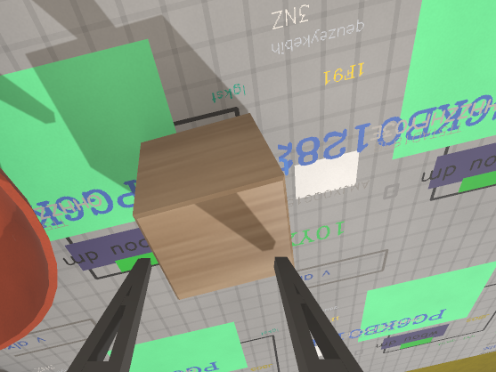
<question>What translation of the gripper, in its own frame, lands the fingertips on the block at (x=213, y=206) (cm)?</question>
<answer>0.0 centimetres to the right, then 2.3 centimetres up, then 0.2 centimetres back</answer>
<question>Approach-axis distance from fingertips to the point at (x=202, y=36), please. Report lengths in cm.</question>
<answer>~3.6 centimetres</answer>
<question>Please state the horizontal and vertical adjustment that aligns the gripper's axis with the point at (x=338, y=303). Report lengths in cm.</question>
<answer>8.7 centimetres to the right, then 10.3 centimetres down</answer>
